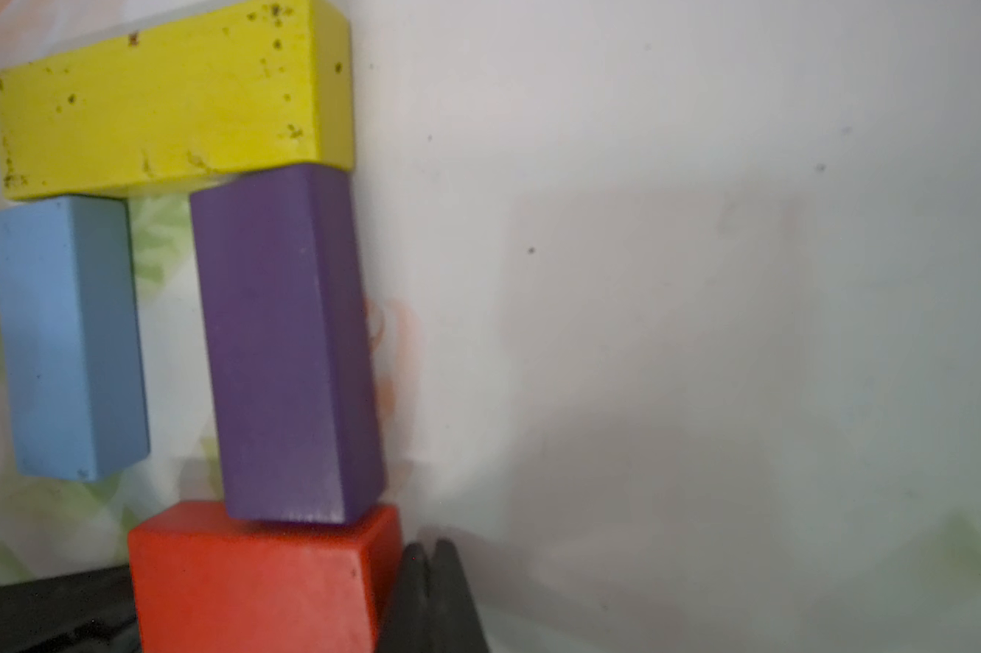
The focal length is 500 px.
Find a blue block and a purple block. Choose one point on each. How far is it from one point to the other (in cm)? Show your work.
Blue block: pixel (59, 241), depth ≈ 11.3 cm
Purple block: pixel (275, 225), depth ≈ 9.1 cm
Gap in the image plane ≈ 5.6 cm
Depth gap = 11.3 − 9.1 = 2.2 cm
Total distance = √(gap in the image plane² + depth gap²) = √(5.6² + 2.2²) = 6.0 cm
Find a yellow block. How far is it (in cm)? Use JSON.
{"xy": [221, 93], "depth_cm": 9.4}
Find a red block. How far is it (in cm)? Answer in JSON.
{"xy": [260, 602], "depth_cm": 9.6}
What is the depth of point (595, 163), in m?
0.084
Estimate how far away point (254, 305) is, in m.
0.094
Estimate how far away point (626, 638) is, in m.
0.087
